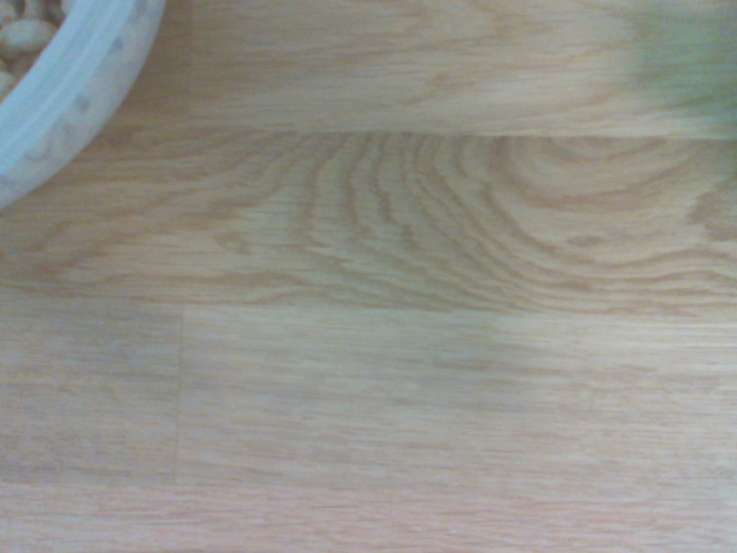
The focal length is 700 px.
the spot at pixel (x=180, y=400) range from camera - 19.4 centimetres
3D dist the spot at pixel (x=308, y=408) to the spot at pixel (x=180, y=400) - 3.6 centimetres
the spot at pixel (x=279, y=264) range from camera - 19.5 centimetres
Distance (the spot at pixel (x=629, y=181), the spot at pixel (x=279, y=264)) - 10.0 centimetres
